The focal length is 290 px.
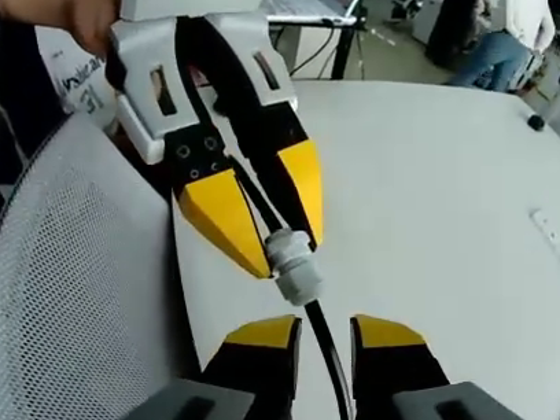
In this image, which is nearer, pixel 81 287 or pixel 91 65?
pixel 81 287

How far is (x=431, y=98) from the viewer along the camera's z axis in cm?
61.4

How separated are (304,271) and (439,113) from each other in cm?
63.2

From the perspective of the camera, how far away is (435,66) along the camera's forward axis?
9.357 feet

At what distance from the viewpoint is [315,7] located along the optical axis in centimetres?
48.5

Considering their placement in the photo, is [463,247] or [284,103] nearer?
[284,103]

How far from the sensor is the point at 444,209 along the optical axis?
38.8 cm

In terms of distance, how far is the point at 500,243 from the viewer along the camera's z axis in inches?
13.89

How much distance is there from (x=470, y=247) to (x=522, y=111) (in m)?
0.78

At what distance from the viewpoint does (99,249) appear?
22.4cm

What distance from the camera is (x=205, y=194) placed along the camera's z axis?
0.11 meters

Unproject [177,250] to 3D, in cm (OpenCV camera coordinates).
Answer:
(-11.5, 4.7, 31.1)

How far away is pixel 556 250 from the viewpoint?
0.35 meters

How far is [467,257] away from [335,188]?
21.1 centimetres

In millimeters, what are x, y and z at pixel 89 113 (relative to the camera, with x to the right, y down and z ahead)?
(-498, -227, 601)

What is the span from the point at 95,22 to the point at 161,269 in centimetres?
25.3

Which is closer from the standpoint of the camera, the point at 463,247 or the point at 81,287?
the point at 81,287

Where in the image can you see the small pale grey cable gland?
(294, 264)

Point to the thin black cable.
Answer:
[339, 386]
